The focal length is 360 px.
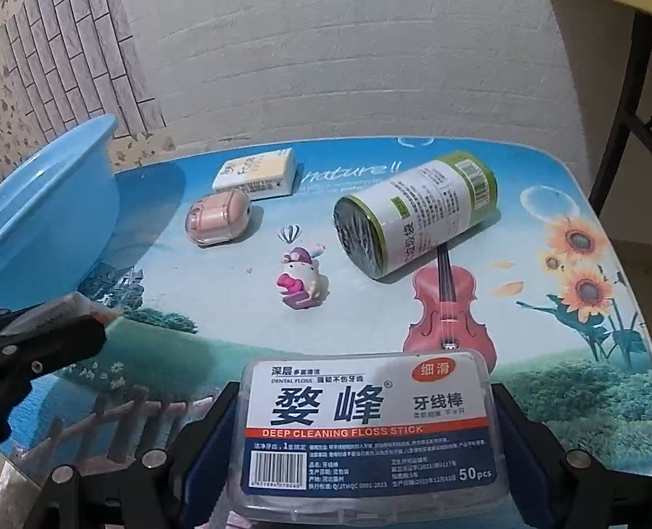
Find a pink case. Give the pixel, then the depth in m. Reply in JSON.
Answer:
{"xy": [218, 217], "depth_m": 0.233}

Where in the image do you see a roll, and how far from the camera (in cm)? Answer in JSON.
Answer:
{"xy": [417, 214], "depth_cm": 17.8}

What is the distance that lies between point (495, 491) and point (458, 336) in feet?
0.330

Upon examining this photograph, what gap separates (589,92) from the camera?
526 mm

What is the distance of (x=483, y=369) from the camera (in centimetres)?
9.8

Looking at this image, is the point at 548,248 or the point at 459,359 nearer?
the point at 459,359

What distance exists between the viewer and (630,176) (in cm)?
61.8

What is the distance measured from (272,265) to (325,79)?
0.611 metres

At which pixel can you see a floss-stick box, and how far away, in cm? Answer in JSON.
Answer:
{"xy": [370, 432], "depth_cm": 8.8}

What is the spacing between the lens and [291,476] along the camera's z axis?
3.23 inches

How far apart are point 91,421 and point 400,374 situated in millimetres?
185

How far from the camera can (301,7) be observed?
0.573 metres

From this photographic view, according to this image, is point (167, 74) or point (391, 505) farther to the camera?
point (167, 74)

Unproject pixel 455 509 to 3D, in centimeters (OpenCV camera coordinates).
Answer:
(3.2, 6.3, 7.1)

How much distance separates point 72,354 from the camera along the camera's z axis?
12.1 cm

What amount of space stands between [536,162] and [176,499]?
0.338 meters

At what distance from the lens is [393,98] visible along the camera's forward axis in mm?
687

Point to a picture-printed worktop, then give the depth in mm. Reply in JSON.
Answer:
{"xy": [567, 334], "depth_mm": 152}

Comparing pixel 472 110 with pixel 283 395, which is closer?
pixel 283 395

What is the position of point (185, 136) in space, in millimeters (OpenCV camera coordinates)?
(-386, -348, 863)

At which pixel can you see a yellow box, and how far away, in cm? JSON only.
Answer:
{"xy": [256, 172], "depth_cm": 27.2}

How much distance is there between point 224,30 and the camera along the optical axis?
0.629 meters
